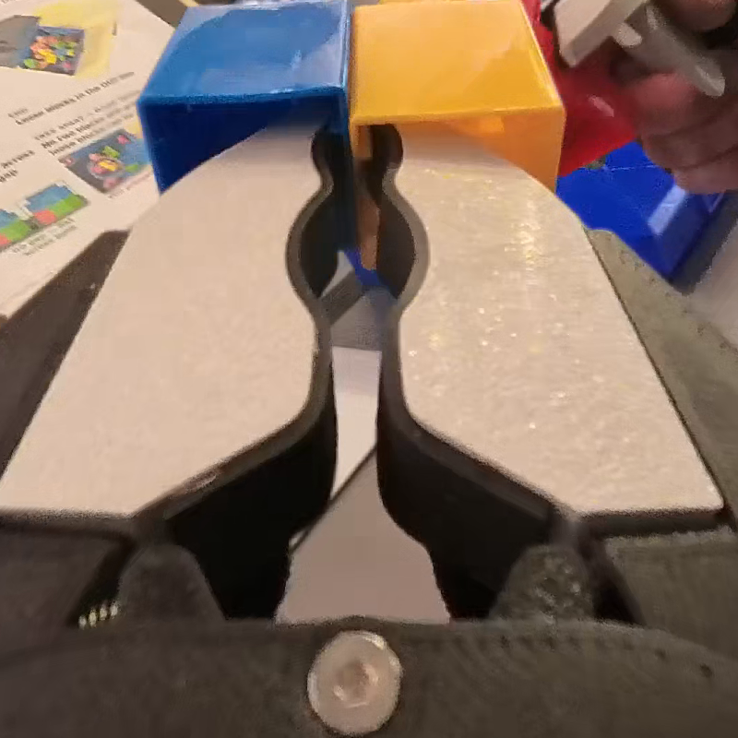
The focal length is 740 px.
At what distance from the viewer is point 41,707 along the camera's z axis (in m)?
0.055

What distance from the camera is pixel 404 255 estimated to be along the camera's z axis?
97 millimetres

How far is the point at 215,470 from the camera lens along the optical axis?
71 millimetres

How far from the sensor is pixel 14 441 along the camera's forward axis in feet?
0.238

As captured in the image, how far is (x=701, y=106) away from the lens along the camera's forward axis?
0.266m

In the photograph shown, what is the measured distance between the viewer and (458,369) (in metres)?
0.079

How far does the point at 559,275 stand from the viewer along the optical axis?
0.088 metres

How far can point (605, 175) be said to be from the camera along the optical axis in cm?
40.1
